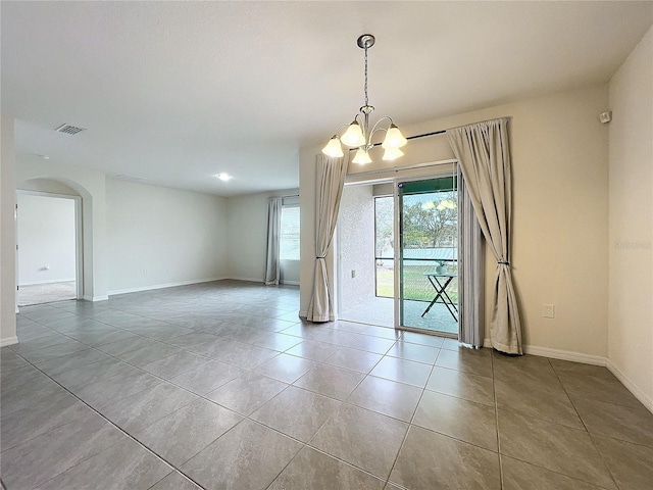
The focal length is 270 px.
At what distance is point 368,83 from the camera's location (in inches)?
101

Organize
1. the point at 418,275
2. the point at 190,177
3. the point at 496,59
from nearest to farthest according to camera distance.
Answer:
1. the point at 496,59
2. the point at 418,275
3. the point at 190,177

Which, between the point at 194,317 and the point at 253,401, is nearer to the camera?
the point at 253,401

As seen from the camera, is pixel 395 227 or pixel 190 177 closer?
pixel 395 227

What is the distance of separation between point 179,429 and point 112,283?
595 cm

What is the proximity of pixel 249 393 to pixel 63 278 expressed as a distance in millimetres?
9927

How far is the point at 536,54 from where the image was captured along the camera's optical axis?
2.17 m

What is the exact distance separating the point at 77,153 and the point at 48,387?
3.93 meters

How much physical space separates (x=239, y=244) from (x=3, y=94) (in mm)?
6097

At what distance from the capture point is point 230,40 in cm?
200

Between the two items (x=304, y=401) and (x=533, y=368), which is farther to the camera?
(x=533, y=368)

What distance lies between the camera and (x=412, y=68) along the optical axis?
2.34 m

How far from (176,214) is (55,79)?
5291 millimetres

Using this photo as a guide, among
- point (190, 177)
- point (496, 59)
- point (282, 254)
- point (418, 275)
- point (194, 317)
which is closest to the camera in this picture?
point (496, 59)

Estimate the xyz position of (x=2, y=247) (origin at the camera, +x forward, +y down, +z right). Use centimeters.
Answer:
(311, 3, -370)

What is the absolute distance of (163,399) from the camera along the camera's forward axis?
2.06 m

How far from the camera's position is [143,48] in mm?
2070

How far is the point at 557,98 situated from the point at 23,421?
16.8 feet

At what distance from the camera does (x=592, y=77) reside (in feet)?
8.07

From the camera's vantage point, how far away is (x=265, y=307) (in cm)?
499

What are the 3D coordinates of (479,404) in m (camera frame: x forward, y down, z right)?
(1.97, 1.16, 1.11)

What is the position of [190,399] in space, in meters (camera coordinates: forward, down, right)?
(2.06, 1.17, -1.03)

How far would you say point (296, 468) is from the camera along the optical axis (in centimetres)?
143
